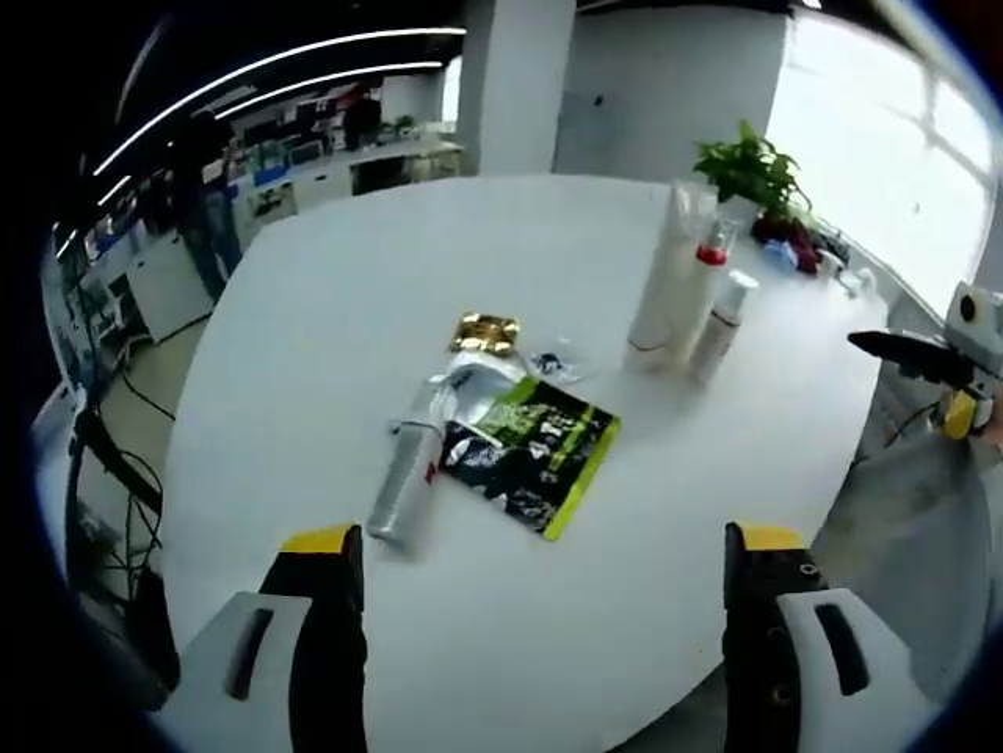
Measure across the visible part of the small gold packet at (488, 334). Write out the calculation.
True span ≈ 6.4 cm
Endpoints: (455, 331), (516, 338)
Span in the image = sqrt((516 - 455)^2 + (338 - 331)^2) = 61 px
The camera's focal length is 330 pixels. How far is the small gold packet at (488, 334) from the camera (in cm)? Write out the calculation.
Depth = focal length * true span / span in the image = 330 * 6.4 / 61 = 34.6 cm
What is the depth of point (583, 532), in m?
0.205
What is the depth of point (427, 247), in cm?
48.4
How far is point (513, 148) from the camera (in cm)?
221.5
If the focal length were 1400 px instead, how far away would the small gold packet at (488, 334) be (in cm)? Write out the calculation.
Depth = focal length * true span / span in the image = 1400 * 6.4 / 61 = 146.9 cm
